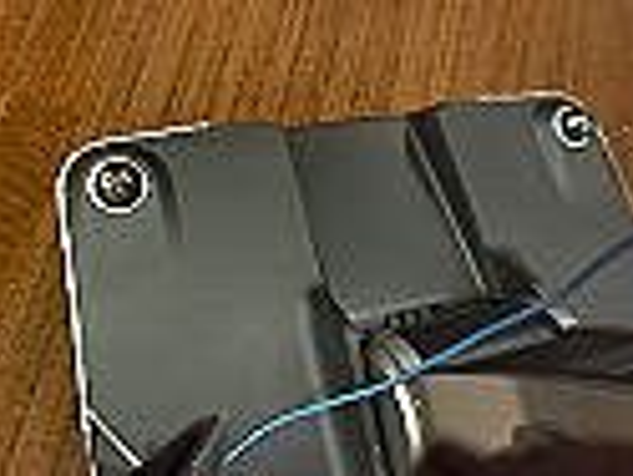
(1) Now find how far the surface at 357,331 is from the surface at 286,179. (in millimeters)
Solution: 168 millimeters or so.
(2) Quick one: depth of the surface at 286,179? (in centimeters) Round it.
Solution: It's about 47 centimeters away.
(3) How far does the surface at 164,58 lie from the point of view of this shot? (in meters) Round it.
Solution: I'd estimate 0.74 meters.
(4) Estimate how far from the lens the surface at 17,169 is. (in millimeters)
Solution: That's 658 millimeters.
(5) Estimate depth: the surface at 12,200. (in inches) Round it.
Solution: It's 26 inches away.
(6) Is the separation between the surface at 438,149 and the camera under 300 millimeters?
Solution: no
